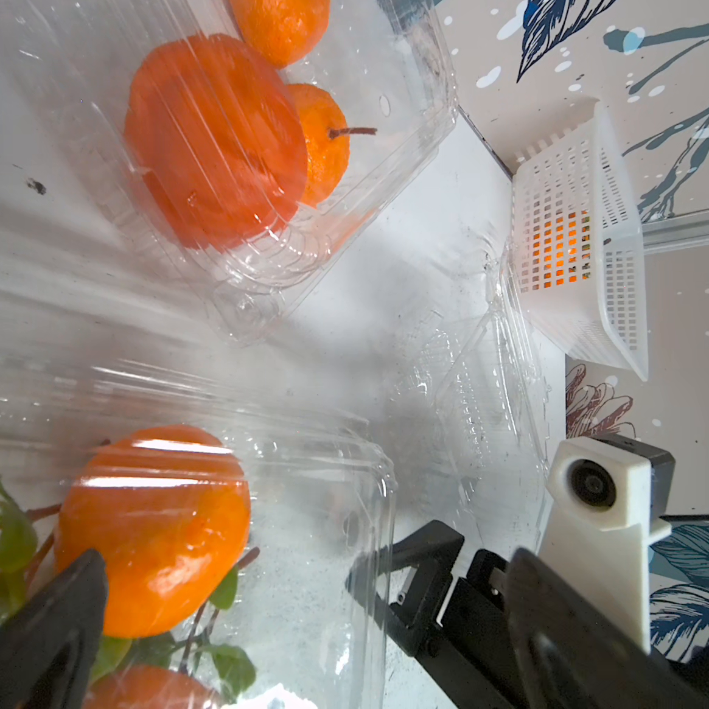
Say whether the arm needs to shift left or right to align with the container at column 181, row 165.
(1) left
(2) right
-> (1)
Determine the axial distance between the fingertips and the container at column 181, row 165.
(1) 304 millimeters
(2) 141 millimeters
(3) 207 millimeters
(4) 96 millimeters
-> (4)
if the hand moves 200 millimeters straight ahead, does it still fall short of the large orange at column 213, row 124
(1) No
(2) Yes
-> (1)
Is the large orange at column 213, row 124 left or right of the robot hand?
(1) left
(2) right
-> (1)
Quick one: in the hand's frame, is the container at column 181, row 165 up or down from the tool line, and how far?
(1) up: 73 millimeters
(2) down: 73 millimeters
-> (1)
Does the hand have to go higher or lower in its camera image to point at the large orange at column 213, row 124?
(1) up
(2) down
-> (1)
